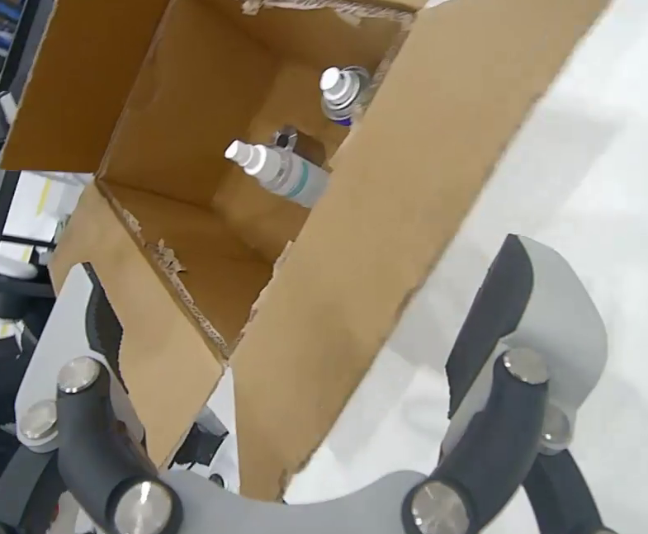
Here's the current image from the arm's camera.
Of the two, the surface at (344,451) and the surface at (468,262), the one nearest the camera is the surface at (468,262).
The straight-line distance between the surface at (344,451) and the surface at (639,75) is 384 millimetres.
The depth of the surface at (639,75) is 263 millimetres.
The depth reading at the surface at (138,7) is 360 millimetres.
